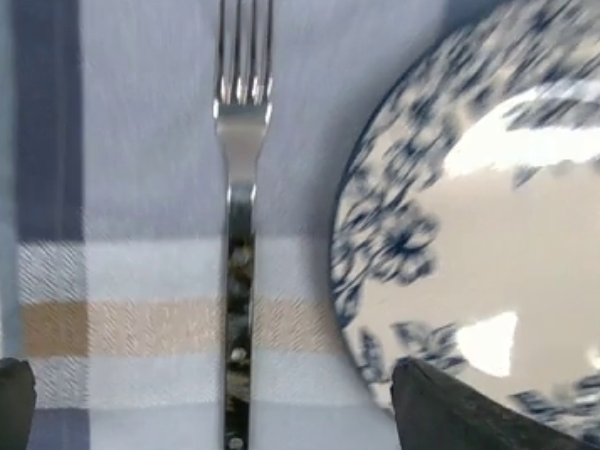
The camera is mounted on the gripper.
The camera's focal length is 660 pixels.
What's the distance to the point at (210, 412) from the camera position in cm? Leave out the unit. -> 30.3
I'm wondering how far the fork near (237, 306) is from the point at (210, 412). [cm] Leave out the unit. -> 5.4
distance camera the point at (123, 120)
[cm] Leave out the unit. -> 28.4
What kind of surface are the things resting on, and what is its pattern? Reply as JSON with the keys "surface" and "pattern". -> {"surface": "cloth", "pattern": "wide stripes or checks"}
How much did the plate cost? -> The photo can't show what the plate cost.
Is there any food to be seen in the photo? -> No, there's no food.
